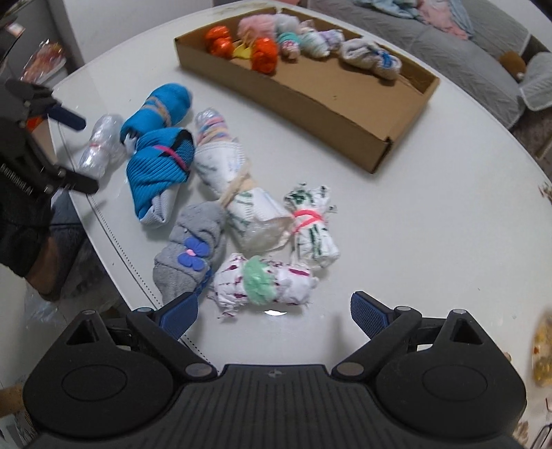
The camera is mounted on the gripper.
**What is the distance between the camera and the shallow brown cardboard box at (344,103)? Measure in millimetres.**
Approx. 270 millimetres

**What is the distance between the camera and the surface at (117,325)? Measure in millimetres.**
Approx. 75 millimetres

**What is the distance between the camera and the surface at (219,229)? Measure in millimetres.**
Approx. 162 millimetres

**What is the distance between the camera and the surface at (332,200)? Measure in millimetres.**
Approx. 215 millimetres

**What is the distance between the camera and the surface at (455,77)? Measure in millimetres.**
Approx. 738 millimetres

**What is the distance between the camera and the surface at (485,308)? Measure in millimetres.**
Approx. 180 millimetres

